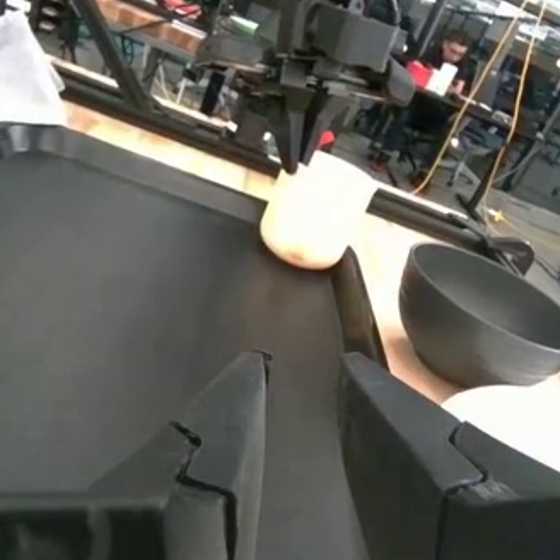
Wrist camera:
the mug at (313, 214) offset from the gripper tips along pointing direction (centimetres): 38.8
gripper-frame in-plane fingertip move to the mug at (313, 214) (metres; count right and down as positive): +0.039, +0.056
